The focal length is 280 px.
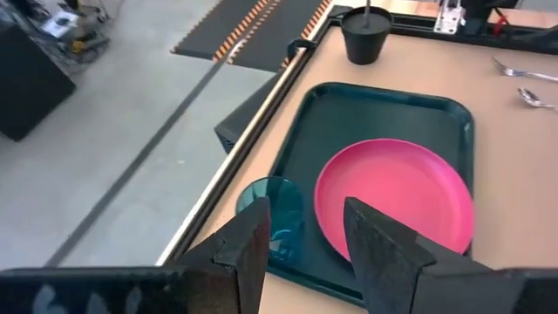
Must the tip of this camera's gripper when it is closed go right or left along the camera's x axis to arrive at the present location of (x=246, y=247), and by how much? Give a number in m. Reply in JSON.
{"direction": "left", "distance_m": 0.018}

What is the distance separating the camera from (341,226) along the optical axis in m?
0.500

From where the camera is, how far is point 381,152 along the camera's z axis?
1.859 feet

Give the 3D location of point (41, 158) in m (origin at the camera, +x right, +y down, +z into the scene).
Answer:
(-1.842, -0.016, 2.147)

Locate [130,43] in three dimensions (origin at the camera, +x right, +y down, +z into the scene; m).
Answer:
(-1.567, -1.215, 2.908)

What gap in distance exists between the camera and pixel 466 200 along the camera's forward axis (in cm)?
46.8

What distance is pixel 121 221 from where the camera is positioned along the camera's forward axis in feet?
5.579

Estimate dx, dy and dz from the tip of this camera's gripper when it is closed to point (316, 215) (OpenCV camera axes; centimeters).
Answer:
(5.5, 8.6, 42.7)

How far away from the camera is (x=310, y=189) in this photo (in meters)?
0.572

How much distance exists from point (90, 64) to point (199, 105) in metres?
1.511

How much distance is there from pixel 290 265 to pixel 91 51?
11.132 ft

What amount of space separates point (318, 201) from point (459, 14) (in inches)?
27.68

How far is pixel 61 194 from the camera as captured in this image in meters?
1.910

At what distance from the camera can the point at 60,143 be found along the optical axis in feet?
7.225

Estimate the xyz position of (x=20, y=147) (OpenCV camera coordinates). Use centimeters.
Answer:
(-210.0, -10.1, 225.2)

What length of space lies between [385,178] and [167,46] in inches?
110.61

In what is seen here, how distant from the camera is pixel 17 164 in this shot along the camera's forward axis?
84.45 inches

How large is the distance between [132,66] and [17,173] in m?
1.263

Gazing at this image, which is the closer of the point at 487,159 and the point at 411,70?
the point at 487,159

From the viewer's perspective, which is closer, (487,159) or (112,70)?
(487,159)

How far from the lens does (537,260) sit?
0.441 meters

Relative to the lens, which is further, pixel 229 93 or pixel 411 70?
pixel 229 93

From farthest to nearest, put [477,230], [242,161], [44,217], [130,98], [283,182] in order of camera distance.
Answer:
[130,98]
[44,217]
[242,161]
[477,230]
[283,182]

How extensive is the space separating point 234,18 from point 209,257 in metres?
3.171

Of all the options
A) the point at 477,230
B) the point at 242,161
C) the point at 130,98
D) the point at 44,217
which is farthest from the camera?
the point at 130,98

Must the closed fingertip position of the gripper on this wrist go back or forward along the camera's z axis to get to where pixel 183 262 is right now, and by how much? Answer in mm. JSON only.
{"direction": "back", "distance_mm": 49}

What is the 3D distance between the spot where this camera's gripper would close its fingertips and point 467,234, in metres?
0.442
